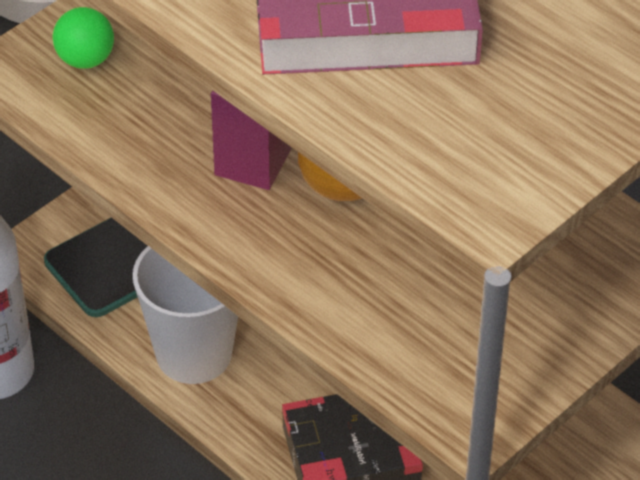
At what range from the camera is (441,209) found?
1.201 metres

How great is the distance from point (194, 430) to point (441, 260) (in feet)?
0.844

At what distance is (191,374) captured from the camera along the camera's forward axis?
1600 millimetres

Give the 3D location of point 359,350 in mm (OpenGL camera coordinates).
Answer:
(25, -69, -1384)

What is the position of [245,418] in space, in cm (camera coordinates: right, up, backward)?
(-5.4, -12.9, -159.1)

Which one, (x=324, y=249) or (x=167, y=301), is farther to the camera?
(x=167, y=301)

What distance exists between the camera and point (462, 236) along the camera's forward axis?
1.188m

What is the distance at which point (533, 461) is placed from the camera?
1.567m

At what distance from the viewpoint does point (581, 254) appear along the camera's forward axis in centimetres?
143.8

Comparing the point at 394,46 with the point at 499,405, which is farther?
the point at 499,405

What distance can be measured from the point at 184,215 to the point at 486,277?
0.342 metres

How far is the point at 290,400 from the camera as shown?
1.602 meters

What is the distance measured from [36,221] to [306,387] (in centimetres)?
26.6

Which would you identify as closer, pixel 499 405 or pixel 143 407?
pixel 499 405

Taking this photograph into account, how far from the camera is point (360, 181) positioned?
3.997ft

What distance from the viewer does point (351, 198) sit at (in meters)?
1.446

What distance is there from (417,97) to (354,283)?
19.9cm
